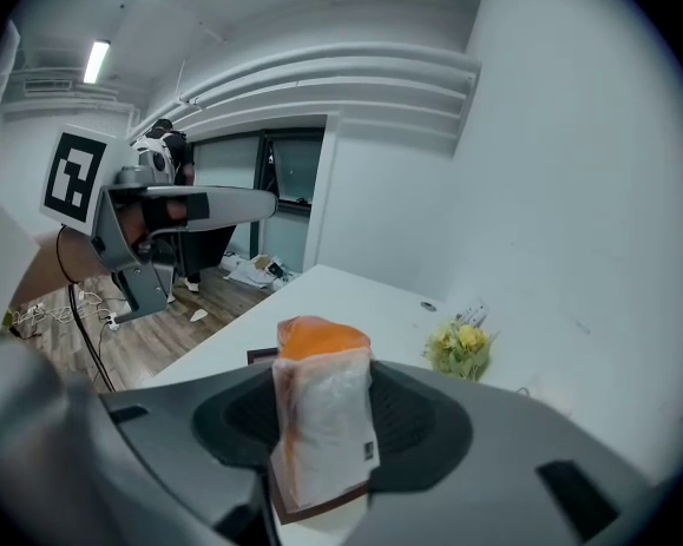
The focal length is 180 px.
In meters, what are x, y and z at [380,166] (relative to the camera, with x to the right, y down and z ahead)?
(0.298, -0.789, 1.195)

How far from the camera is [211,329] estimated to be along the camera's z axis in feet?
3.555

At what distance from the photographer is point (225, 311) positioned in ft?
4.244

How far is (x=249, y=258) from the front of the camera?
2063 mm

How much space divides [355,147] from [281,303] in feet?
4.251

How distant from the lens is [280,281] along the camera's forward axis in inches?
71.72

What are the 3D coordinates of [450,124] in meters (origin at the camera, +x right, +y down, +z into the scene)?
(0.808, -1.074, 0.956)

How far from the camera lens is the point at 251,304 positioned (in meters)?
1.464

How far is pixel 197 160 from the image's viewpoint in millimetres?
1849

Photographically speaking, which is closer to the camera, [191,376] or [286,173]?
[191,376]

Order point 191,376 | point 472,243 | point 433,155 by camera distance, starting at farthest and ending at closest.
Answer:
1. point 433,155
2. point 472,243
3. point 191,376

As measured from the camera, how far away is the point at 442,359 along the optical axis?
356mm

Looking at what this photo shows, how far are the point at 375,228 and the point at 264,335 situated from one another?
1.187 metres

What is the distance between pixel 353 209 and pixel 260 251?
133.9 cm

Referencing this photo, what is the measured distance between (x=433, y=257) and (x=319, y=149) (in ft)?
4.809

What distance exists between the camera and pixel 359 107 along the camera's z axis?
1073 mm

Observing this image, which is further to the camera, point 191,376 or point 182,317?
point 182,317
